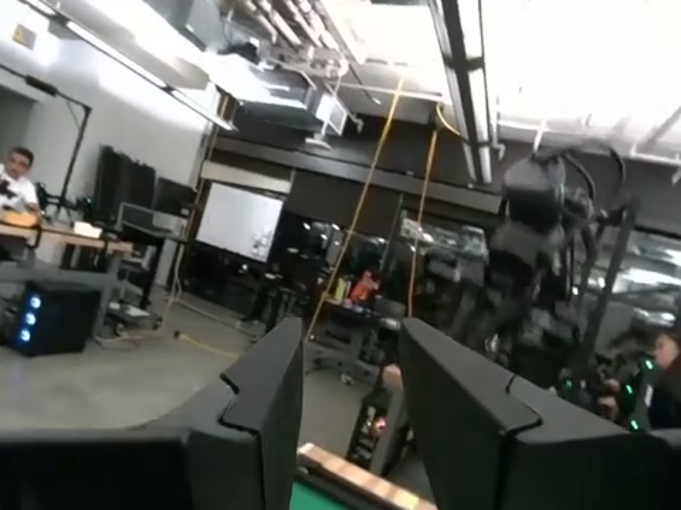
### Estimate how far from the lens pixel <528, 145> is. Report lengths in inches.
203.3 inches

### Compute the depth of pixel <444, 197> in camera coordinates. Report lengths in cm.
532.3 centimeters

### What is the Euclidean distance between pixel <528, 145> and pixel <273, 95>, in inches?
110.9 inches

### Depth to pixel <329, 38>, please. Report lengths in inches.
154.8 inches

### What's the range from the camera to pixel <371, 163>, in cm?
551.2 centimeters

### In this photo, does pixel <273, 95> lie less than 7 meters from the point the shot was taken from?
yes

